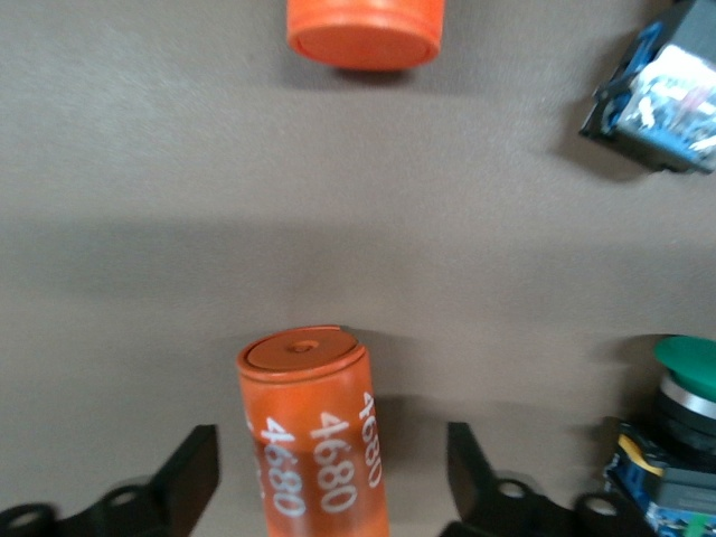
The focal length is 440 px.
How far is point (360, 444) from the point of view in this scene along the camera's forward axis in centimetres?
14.1

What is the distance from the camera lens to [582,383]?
6.67 inches

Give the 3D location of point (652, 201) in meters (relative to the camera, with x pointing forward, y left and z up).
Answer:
(0.154, -0.104, 0.026)

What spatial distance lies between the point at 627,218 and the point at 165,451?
0.682 ft

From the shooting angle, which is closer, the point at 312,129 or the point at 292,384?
the point at 292,384

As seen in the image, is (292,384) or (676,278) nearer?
(292,384)

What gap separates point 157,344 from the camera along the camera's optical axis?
0.18 m

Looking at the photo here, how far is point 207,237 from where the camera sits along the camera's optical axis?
16.6cm

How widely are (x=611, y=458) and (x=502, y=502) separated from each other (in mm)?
99

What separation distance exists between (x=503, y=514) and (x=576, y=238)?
102 millimetres

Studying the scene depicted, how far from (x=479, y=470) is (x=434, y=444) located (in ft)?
0.20

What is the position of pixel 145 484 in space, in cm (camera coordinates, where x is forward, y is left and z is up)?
(11.5, 5.8, -5.7)

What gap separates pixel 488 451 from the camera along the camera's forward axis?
0.582 feet

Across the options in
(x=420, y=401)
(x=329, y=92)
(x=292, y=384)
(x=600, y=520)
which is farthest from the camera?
(x=420, y=401)

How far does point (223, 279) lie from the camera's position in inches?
6.66

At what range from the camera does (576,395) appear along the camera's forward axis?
170mm

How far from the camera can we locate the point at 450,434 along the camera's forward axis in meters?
0.14
